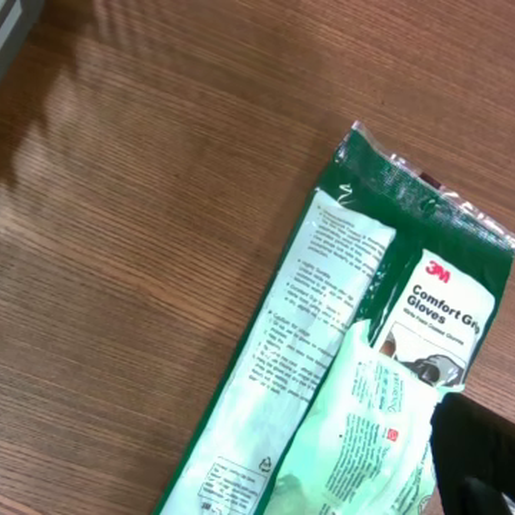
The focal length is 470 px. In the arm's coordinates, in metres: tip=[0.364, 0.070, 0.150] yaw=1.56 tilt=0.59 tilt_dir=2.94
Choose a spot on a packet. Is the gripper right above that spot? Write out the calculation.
Packet: at (395, 252)
Going straight down, the gripper lands at: (149, 356)
Gap right in the picture: about 0.139 m
Gap up in the picture: about 0.061 m
Picture right, in the arm's axes = (cos(yaw), sin(yaw)) = (cos(1.56), sin(1.56)) = (0.011, 1.000)
Picture up, in the arm's axes = (-sin(yaw), cos(yaw)) = (-1.000, 0.011)
Move = gap right * picture right + gap up * picture up = 0.139 * (0.011, 1.000) + 0.061 * (-1.000, 0.011) = (-0.059, 0.140) m
Target = tip + move = (0.364, 0.070) + (-0.059, 0.140) = (0.305, 0.210) m
Length of the move = sqrt((-0.059)^2 + 0.140^2) = 0.152 m
Lined up (within 0.02 m)? 0.152 >= 0.02, so no
